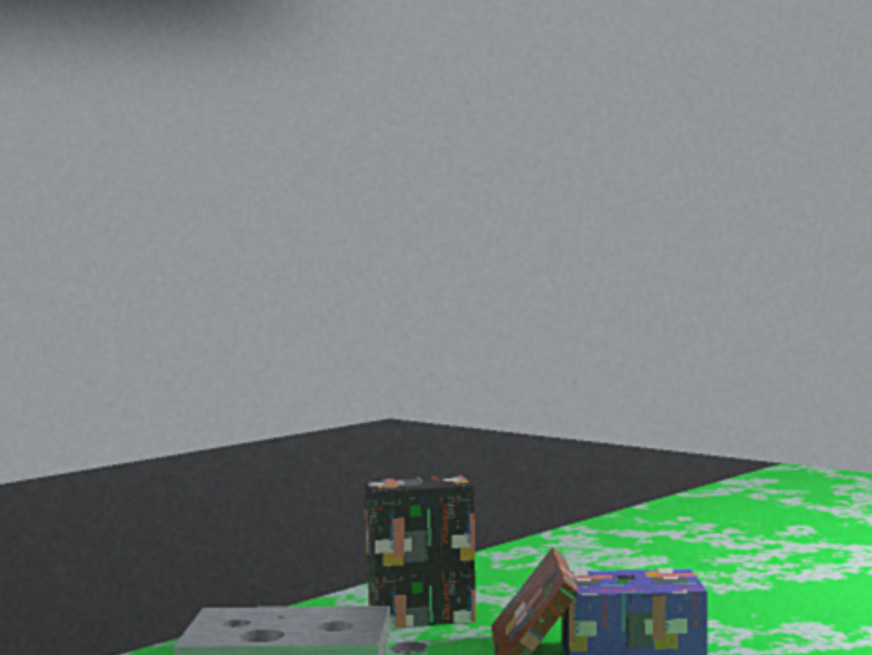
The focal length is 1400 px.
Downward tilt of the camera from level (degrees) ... 4
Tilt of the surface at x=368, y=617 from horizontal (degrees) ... 0
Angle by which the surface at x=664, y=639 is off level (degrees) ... 90
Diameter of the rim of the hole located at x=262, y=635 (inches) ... 1.2
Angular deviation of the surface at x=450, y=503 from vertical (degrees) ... 0
